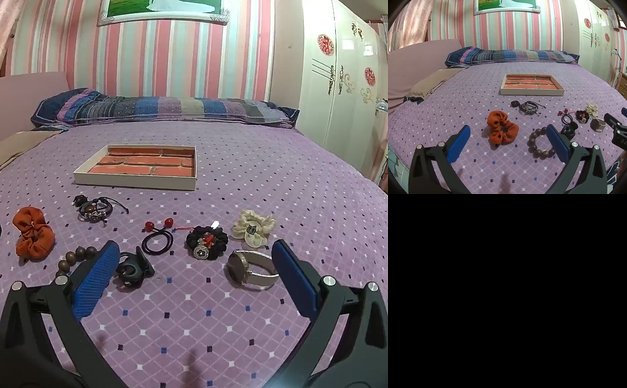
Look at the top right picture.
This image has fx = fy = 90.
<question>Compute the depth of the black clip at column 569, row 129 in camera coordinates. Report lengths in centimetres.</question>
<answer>about 20.7 cm</answer>
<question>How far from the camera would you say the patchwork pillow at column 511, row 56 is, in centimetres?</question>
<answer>about 117.5 cm</answer>
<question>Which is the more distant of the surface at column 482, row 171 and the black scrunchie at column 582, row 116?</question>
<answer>the black scrunchie at column 582, row 116</answer>
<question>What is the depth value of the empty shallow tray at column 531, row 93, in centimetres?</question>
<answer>about 42.9 cm</answer>
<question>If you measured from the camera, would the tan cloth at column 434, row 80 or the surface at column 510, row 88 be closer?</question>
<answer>the surface at column 510, row 88</answer>
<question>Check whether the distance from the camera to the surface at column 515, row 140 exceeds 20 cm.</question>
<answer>yes</answer>
